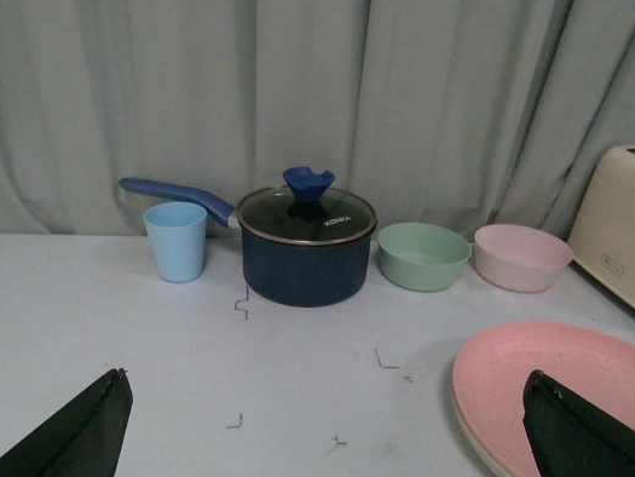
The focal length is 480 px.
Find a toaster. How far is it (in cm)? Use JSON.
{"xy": [616, 231], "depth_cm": 58.7}
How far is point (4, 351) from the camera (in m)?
0.502
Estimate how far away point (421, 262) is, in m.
0.672
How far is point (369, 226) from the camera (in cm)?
55.8
